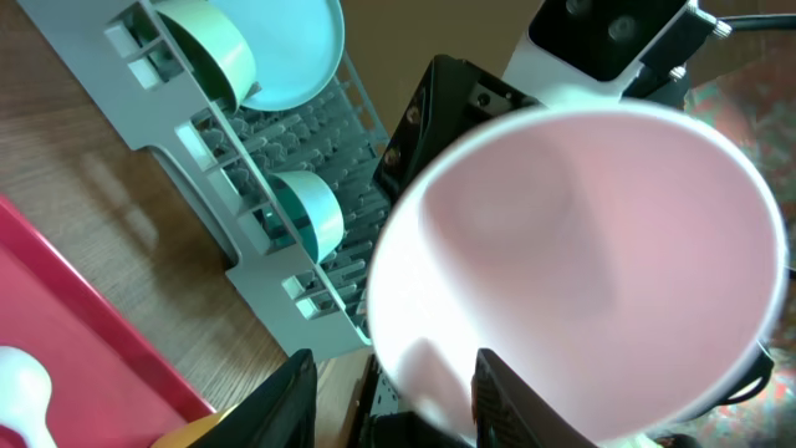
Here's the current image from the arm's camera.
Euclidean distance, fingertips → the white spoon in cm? 28.7
